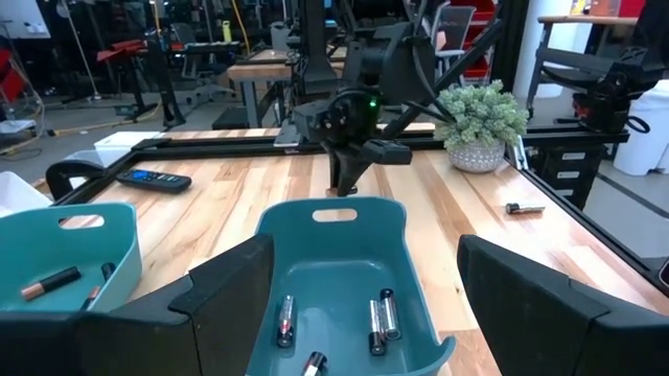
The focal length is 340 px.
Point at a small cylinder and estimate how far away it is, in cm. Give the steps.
Pixel: (391, 324)
Opposite edges: (384, 289), (393, 340)
Size in the image = √((393 - 384)² + (340 - 289)²) = 52 px
Real size ≈ 4.9 cm
Distance from the camera = focal length · real size / size in the image = 340 · 4.9 / 52 = 32.0 cm
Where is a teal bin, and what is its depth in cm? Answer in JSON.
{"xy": [342, 259], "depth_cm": 38.3}
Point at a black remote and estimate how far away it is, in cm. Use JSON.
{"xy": [150, 181], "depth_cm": 56.7}
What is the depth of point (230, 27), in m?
3.75
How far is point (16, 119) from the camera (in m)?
3.60
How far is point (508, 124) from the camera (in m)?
0.53
